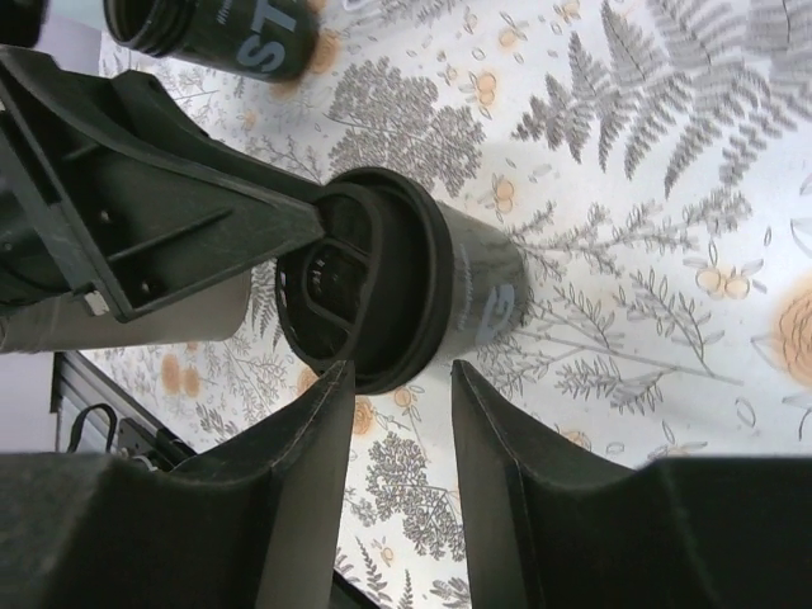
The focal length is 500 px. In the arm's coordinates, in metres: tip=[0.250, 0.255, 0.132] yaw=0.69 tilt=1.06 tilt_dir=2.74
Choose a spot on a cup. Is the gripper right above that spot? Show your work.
Cup: at (457, 292)
Spot straight below the gripper: (563, 351)
Offset right in the image ~ -0.008 m
Offset up in the image ~ 0.026 m
Image right, in the arm's axes = (cos(yaw), sin(yaw)) = (cos(0.69), sin(0.69)) = (0.771, 0.637)
Image up, in the arm's axes = (-sin(yaw), cos(yaw)) = (-0.637, 0.771)
Move = offset right * image right + offset up * image up = -0.008 * (0.771, 0.637) + 0.026 * (-0.637, 0.771) = (-0.023, 0.015) m
Target = tip + move = (0.250, 0.255) + (-0.023, 0.015) = (0.227, 0.270) m
Distance to move = sqrt((-0.023)**2 + 0.015**2) = 0.027 m
Lined up (within 0.02 m)? 0.027 >= 0.02, so no
